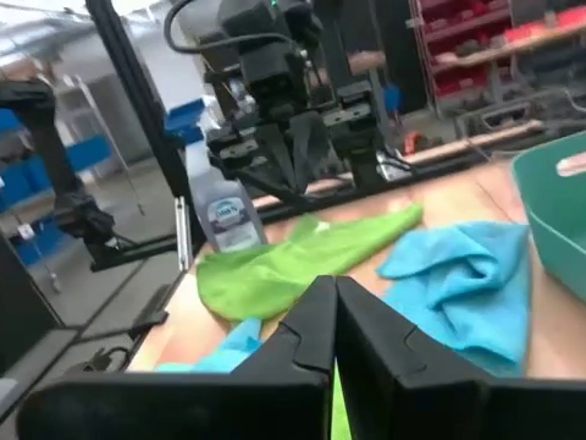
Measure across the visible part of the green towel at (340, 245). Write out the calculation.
Real size ≈ 34.8 cm
Edges: (203, 301), (422, 213)
Size in pixels = √((422 - 203)² + (301 - 213)²) = 236 px
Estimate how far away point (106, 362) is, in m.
0.49
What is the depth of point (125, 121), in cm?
474.1
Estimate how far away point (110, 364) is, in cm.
49.4
